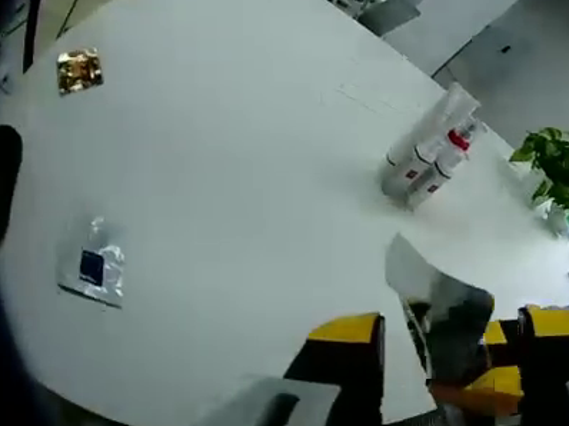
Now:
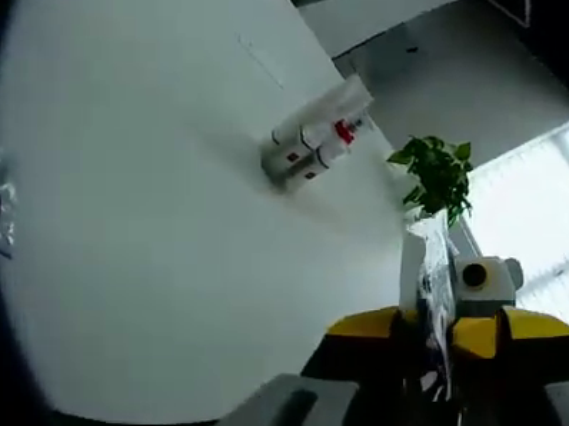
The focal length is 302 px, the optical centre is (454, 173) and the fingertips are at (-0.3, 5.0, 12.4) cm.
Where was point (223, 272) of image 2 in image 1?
[352, 294]
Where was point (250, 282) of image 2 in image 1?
[382, 300]
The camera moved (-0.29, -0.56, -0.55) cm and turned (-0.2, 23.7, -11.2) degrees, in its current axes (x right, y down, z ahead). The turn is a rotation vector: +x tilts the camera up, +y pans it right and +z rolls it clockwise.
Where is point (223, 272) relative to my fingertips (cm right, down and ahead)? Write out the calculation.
In image 1: (352, 294)
Lens distortion: too large to triangulate
Depth by eye ≈ 21.6 cm
Right of the camera ≈ -22.2 cm
Down from the camera ≈ 9.5 cm
Offset = (right, down, depth) - fingertips = (-22.2, 9.5, 21.6) - (-0.3, 5.0, 12.4) = (-21.9, 4.5, 9.2) cm
Between the fingers? no
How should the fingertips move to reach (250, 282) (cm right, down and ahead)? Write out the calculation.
In image 1: (382, 300)
Lens distortion: too large to triangulate
Depth by eye ≈ 24.9 cm
Right of the camera ≈ -21.3 cm
Down from the camera ≈ 11.4 cm
Offset = (right, down, depth) - fingertips = (-21.3, 11.4, 24.9) - (-0.3, 5.0, 12.4) = (-21.0, 6.4, 12.5) cm
Between the fingers? no
